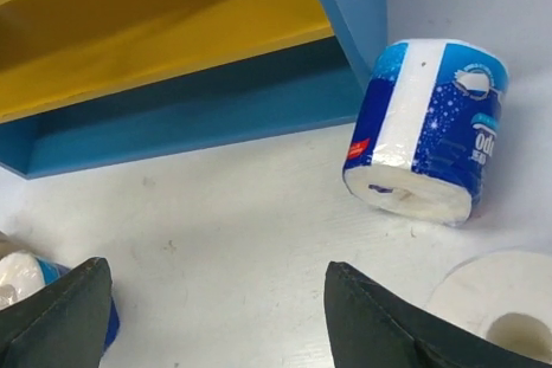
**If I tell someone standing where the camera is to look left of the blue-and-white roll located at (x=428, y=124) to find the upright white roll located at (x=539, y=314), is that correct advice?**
no

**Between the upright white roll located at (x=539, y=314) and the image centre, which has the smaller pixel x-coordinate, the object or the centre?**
the centre

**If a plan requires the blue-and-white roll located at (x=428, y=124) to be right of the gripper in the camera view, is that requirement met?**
yes

